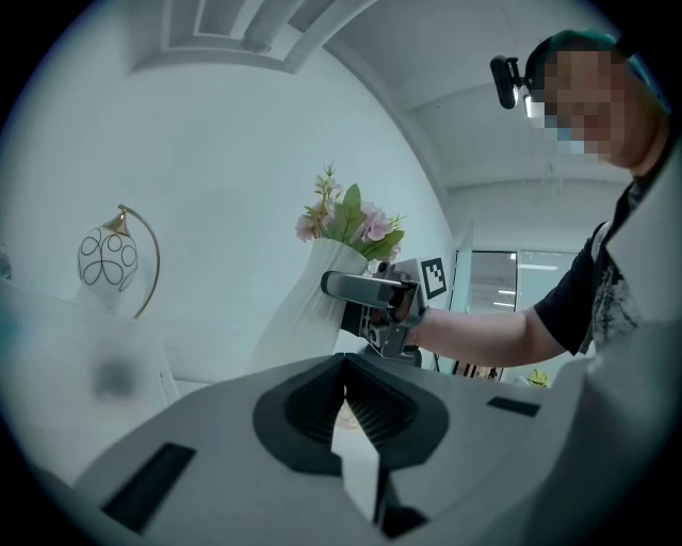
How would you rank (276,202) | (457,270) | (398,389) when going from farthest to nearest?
1. (457,270)
2. (276,202)
3. (398,389)

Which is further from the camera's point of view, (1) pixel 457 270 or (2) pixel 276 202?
(1) pixel 457 270

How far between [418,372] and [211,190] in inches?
21.83

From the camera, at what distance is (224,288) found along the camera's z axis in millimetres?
385

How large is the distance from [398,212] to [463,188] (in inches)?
88.65

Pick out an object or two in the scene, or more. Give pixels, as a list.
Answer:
- flowers (348, 221)
- vase (310, 308)

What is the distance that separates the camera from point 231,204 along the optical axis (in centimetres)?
38.0

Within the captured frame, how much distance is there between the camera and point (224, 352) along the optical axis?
383 millimetres

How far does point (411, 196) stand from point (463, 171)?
172.5 cm

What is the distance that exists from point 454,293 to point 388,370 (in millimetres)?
2518

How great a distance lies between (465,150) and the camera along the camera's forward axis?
60.11 inches

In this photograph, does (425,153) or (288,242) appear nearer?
(288,242)

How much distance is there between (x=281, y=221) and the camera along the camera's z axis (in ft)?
1.60

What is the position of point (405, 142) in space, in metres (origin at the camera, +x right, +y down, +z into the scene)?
(0.533, -1.111, 1.088)

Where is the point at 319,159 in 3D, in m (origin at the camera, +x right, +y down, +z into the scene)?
(-0.093, -0.459, 0.564)

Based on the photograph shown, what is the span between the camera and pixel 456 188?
219.7 centimetres

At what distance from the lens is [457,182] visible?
6.698ft

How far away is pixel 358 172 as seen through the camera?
0.72 meters
